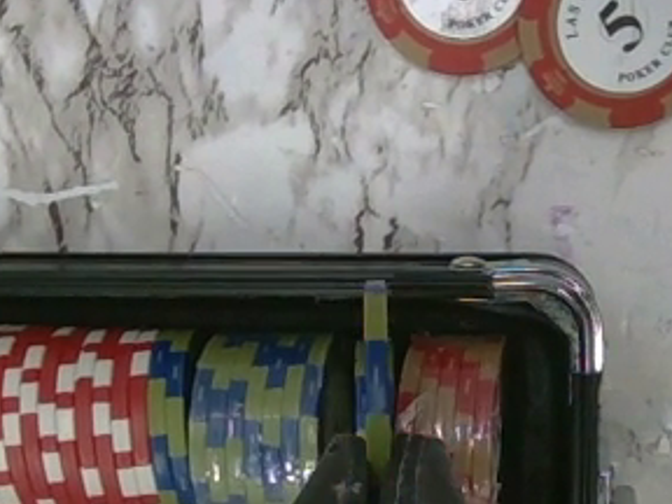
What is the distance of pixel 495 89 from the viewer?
20.4 centimetres

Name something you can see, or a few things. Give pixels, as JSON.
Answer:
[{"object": "blue-green chip", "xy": [374, 358]}]

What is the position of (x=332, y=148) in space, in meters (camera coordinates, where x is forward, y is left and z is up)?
(0.213, 0.000, 0.021)

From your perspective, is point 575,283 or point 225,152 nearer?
point 575,283

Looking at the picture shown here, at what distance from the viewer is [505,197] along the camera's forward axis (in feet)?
0.678

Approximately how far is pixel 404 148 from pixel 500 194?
0.072ft

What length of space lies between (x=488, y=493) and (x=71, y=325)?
0.087m

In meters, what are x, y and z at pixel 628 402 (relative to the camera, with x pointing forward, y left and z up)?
(0.207, -0.062, -0.032)

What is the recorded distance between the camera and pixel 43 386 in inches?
7.32

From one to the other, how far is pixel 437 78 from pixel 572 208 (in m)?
0.038

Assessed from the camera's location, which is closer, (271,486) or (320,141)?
(271,486)

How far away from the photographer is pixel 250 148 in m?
0.217

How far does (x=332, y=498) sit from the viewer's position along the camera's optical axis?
114mm

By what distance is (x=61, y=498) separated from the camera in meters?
0.185

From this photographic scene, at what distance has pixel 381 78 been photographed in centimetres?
20.9

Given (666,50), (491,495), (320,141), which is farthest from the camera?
(320,141)

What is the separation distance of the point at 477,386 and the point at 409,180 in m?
0.055

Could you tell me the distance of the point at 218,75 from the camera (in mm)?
216
